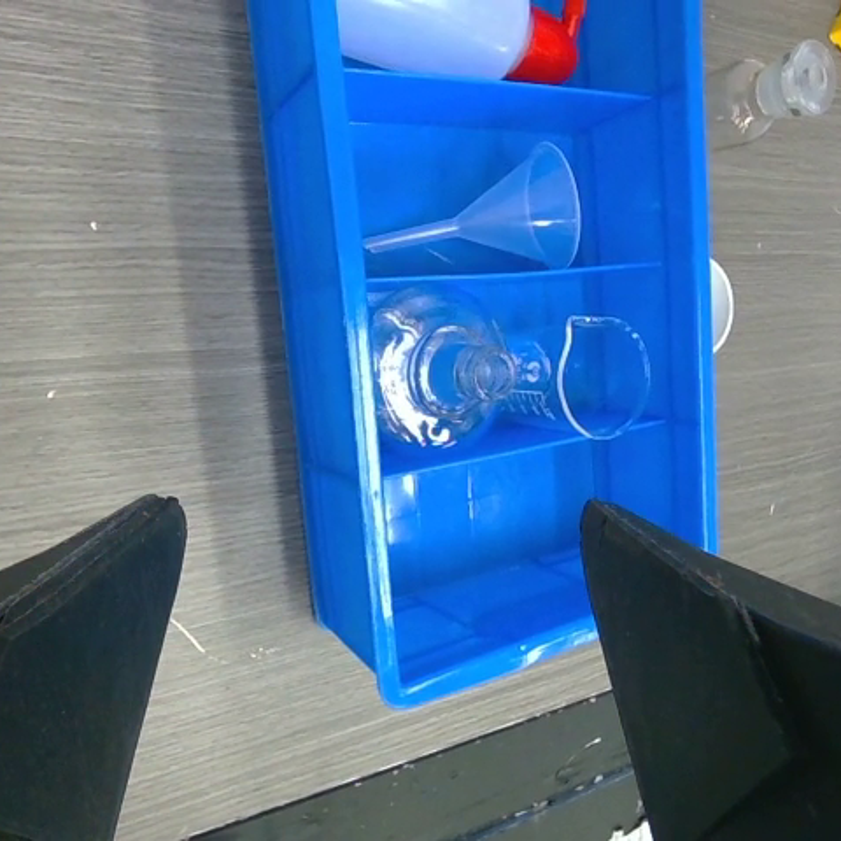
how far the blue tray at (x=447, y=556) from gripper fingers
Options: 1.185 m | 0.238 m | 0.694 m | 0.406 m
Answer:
0.238 m
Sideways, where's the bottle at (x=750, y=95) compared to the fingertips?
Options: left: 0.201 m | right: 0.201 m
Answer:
right: 0.201 m
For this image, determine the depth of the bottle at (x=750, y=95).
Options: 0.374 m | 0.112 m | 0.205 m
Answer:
0.374 m
